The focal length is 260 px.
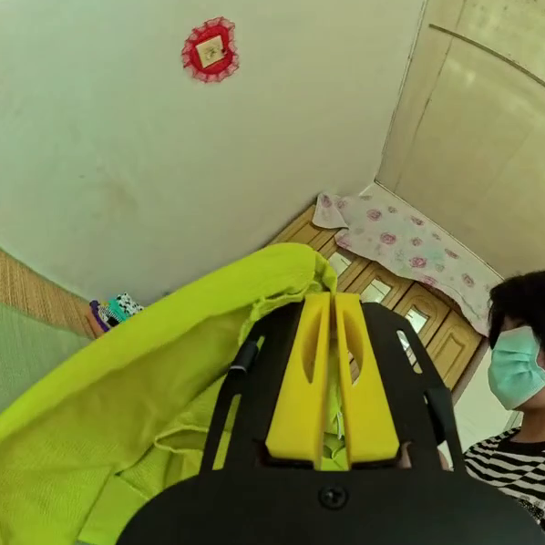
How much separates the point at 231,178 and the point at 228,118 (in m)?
0.400

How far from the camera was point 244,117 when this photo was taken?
1334 millimetres

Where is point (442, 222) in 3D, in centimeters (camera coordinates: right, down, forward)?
(211.1, -69.4, 274.9)

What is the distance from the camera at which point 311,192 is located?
93.03 inches

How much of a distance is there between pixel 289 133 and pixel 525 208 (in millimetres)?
2403

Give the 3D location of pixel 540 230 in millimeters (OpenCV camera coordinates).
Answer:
(2693, -555, 1653)

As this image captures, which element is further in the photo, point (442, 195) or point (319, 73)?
point (442, 195)

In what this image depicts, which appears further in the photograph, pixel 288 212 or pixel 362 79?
pixel 288 212

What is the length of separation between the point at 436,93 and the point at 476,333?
245.6 cm

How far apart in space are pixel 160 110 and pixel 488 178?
110.74 inches

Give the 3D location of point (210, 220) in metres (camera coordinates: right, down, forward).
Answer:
(-0.418, -0.351, 1.717)

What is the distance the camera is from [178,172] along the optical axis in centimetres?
130.3

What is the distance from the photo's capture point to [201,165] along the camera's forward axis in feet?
4.522

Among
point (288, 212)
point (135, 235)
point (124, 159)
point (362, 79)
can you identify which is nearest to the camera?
point (124, 159)

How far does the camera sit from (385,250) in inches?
88.09

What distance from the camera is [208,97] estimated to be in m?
1.111

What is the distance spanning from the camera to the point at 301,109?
1.562 m

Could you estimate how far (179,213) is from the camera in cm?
149.1

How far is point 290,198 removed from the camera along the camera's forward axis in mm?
2187

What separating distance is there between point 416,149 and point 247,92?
7.055 feet

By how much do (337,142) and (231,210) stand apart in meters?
1.134

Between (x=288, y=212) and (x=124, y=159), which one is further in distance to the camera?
(x=288, y=212)

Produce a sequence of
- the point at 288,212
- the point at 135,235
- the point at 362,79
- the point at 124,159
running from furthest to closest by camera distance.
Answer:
the point at 288,212 > the point at 362,79 > the point at 135,235 > the point at 124,159
